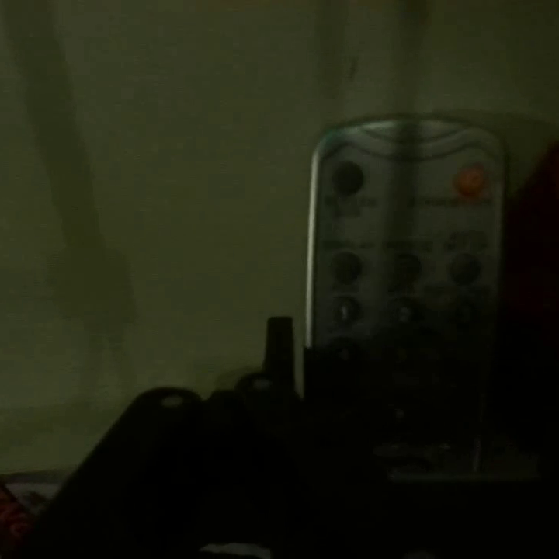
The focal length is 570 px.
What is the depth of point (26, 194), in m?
0.17
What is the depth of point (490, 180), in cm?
13.1
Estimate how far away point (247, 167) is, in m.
0.15
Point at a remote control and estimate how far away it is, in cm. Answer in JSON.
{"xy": [408, 177], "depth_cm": 13.2}
